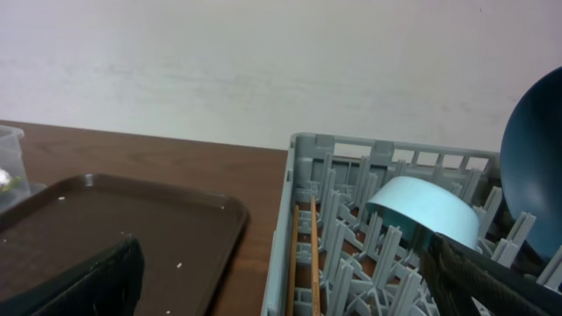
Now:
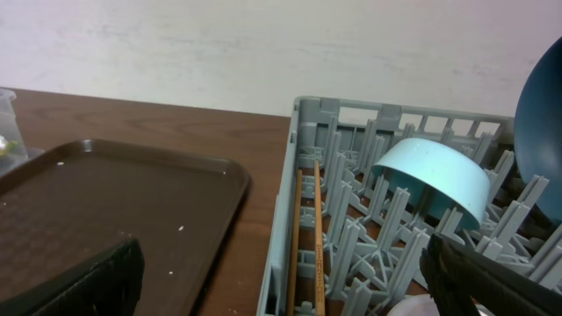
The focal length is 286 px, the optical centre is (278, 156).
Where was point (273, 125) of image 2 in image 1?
[270, 158]
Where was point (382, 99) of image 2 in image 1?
[375, 134]
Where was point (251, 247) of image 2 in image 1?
[248, 284]
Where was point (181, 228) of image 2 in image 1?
[179, 265]
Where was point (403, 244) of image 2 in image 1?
[398, 281]
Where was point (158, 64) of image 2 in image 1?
[160, 100]
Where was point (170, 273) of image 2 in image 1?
[168, 312]
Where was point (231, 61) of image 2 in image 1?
[230, 98]
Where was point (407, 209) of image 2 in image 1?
[401, 245]
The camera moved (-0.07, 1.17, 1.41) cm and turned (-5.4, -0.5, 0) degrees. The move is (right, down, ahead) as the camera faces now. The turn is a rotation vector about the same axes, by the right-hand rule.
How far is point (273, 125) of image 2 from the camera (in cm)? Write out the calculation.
In image 1: (270, 158)
Lens distortion: small
With the camera's turn undone = (270, 158) rotated by (5.4, 0.5, 0) degrees = (272, 131)
Disparity in y = 131 − 125 = 6 px, too small to triangulate
Depth ≈ 57.6 cm
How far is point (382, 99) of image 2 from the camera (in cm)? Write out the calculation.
In image 1: (375, 134)
Lens distortion: small
With the camera's turn undone = (375, 134) rotated by (5.4, 0.5, 0) degrees = (379, 106)
Disparity in y = 106 − 99 = 7 px, too small to triangulate
Depth ≈ 57.6 cm
